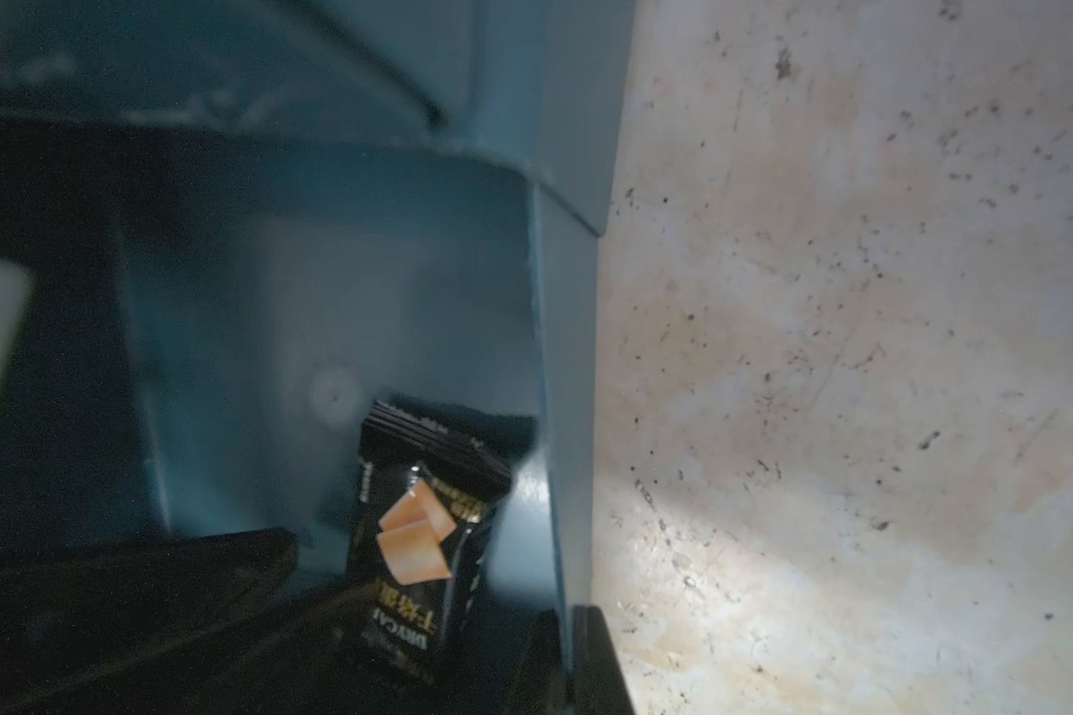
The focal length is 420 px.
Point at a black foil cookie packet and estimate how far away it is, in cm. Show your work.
Location: (434, 483)
Endpoints: (368, 668), (445, 428)
Size in pixels = sqrt((445 - 368)^2 + (668 - 428)^2) = 252 px
Actual size: about 8.0 cm
Distance = focal length * actual size / size in pixels = 420 * 8.0 / 252 = 13.3 cm
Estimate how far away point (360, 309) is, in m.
0.134
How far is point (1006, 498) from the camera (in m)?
0.104
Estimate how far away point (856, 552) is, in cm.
11.6
